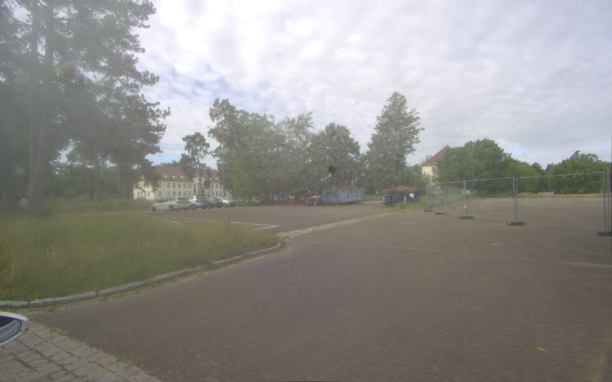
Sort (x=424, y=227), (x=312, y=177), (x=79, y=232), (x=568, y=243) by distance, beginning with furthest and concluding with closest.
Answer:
1. (x=312, y=177)
2. (x=424, y=227)
3. (x=568, y=243)
4. (x=79, y=232)

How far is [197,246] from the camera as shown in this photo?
25.2 ft

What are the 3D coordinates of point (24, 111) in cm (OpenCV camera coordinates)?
(-1993, -579, 2209)

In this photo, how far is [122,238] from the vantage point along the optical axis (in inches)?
278

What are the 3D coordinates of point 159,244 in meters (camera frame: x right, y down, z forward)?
(-3.47, 1.09, 7.38)

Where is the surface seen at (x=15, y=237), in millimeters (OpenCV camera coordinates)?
(-6921, 928, 7442)

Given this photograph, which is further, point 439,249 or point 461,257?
point 439,249

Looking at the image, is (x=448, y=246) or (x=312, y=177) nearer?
(x=448, y=246)

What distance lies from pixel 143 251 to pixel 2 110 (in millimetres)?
20543

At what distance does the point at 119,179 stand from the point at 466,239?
252ft

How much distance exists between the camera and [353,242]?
9689 mm

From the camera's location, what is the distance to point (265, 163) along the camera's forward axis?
126ft

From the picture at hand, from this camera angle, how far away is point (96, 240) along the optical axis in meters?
6.93

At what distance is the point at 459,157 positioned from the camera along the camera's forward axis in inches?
2835

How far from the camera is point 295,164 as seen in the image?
114ft

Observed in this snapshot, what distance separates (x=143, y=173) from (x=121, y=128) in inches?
914

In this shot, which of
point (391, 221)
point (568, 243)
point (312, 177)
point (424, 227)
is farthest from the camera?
point (312, 177)

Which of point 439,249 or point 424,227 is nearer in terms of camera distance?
point 439,249

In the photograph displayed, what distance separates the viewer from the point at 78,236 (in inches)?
308

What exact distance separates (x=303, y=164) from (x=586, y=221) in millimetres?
23153

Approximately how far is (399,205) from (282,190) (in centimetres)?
1405

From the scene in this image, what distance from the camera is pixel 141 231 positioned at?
312 inches

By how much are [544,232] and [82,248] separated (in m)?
13.8
